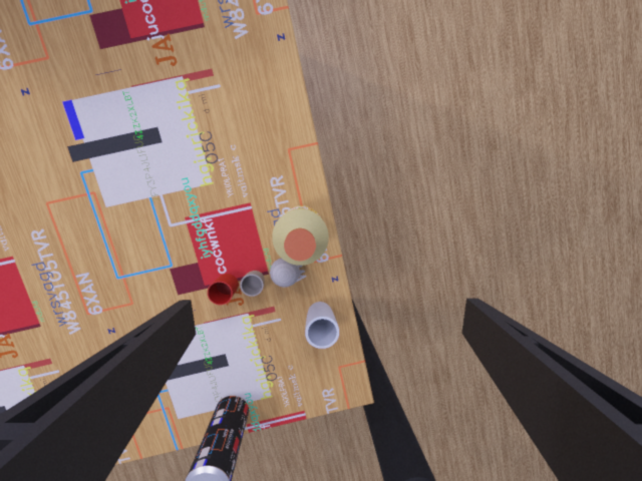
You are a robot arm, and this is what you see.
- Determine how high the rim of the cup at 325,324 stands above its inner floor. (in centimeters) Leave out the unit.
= 6.1
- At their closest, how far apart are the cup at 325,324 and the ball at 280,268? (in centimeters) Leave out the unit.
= 4.7
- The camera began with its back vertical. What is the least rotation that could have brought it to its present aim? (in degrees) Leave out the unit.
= 81
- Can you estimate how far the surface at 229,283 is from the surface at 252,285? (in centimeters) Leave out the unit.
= 4.0
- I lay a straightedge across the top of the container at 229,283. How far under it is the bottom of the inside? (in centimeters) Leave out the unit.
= 3.9
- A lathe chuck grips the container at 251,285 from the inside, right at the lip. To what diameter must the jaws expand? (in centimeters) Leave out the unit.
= 2.9
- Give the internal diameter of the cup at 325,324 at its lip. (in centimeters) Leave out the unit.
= 3.9
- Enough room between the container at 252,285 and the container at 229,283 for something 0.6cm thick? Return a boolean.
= true
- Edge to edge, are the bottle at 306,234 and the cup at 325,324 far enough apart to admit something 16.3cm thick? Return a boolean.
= false
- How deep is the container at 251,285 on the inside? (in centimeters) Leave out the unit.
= 2.2
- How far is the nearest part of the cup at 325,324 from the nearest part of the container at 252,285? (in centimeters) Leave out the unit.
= 7.6
